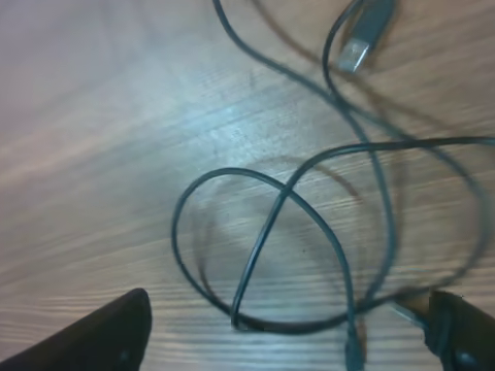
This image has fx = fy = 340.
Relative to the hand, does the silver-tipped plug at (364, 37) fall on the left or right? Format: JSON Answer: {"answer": "right"}
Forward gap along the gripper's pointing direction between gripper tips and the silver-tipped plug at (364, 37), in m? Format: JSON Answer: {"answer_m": 0.130}
